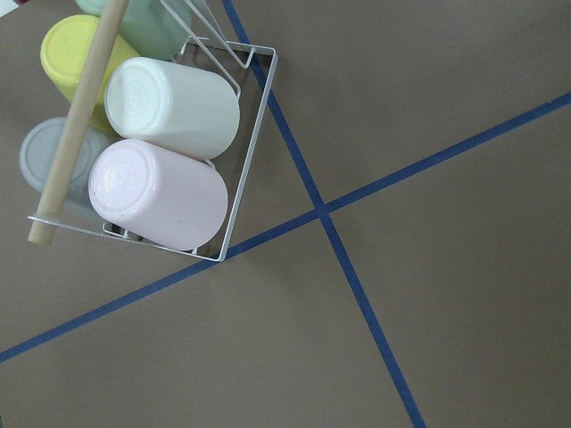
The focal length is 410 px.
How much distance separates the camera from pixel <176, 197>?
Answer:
Around 27.9 cm.
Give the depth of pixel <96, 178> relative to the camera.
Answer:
Around 27.3 cm.
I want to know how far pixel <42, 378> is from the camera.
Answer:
Around 43.1 cm.
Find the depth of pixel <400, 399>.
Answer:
Around 36.7 cm.
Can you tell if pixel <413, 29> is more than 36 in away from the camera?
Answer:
No.
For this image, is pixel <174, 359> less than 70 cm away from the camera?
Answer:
Yes.
